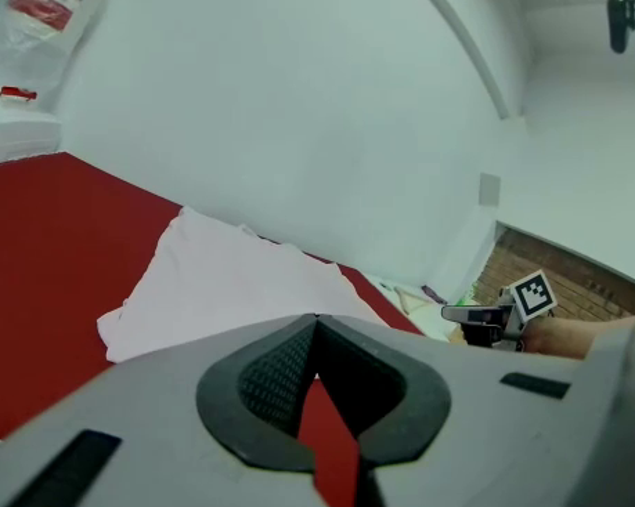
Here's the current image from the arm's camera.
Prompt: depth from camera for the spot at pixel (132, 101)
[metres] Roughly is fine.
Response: 0.36 m

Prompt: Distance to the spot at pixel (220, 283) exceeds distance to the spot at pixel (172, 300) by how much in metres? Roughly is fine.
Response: 0.08 m

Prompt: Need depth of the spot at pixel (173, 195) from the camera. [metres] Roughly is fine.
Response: 0.53 m

